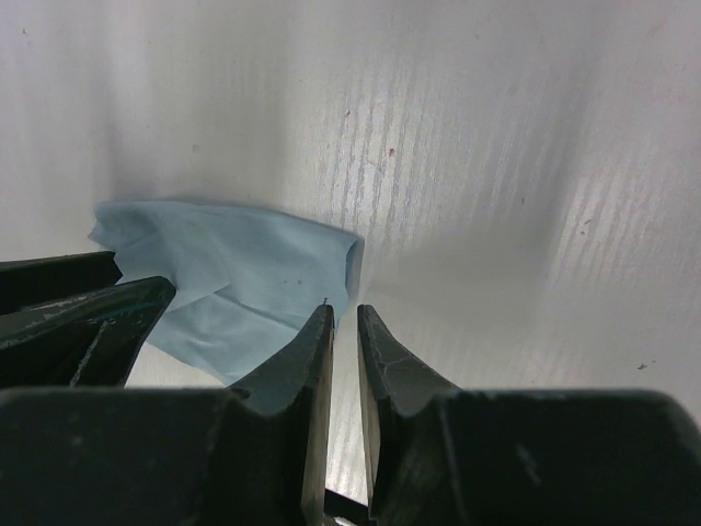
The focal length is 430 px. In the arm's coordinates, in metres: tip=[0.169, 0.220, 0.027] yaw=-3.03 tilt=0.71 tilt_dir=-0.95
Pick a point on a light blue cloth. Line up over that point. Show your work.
Light blue cloth: pixel (252, 271)
Spot straight below the gripper: (364, 294)
Offset right in the image ≈ -0.051 m
Offset up in the image ≈ 0.004 m
Image right, in the arm's axes = (cos(yaw), sin(yaw)) = (cos(-3.03), sin(-3.03)) = (-0.994, -0.111)
Image up, in the arm's axes = (-sin(yaw), cos(yaw)) = (0.111, -0.994)
Move = offset right · image right + offset up · image up = -0.051 · (-0.994, -0.111) + 0.004 · (0.111, -0.994) = (0.051, 0.002) m
Goal = tip + move = (0.169, 0.220) + (0.051, 0.002) = (0.220, 0.222) m
Distance to move = √(0.051² + 0.002²) = 0.051 m
Lined up already (within 0.02 m)? 0.051 ≥ 0.02, so no
